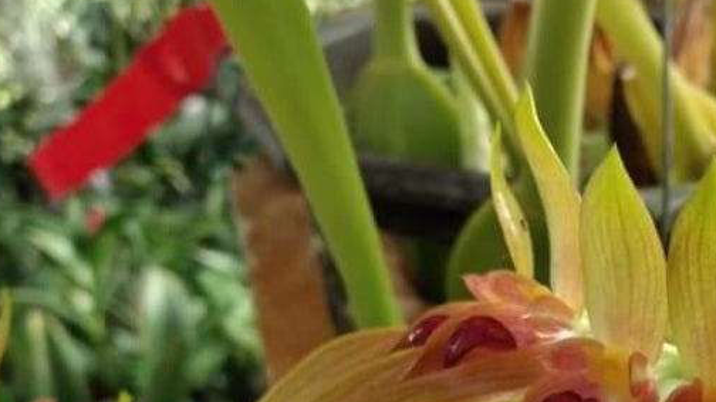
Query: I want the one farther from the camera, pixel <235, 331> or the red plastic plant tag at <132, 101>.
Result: pixel <235, 331>
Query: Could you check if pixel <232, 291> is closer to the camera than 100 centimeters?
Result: yep
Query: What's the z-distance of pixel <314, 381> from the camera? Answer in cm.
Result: 41 centimeters
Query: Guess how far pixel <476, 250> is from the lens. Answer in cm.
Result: 53 centimeters
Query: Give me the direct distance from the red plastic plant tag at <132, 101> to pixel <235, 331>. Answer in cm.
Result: 23 centimeters
